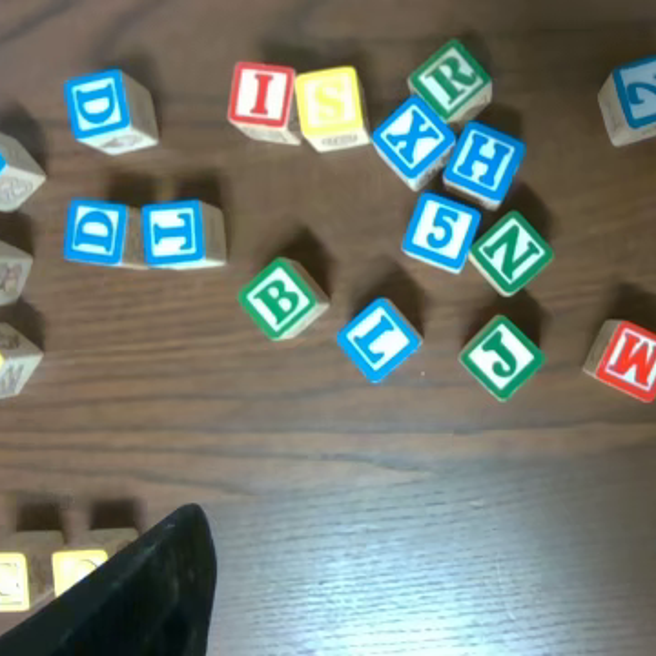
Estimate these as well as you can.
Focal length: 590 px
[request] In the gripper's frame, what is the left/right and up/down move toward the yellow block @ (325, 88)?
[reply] 4.6 cm to the left, then 5.7 cm up
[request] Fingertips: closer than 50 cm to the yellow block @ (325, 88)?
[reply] yep
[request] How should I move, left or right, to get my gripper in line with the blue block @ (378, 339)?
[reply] left
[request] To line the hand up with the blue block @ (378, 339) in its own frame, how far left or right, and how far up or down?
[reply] 2.1 cm to the left, then 5.3 cm down
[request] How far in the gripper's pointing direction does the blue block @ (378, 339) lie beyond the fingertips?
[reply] around 18.4 cm
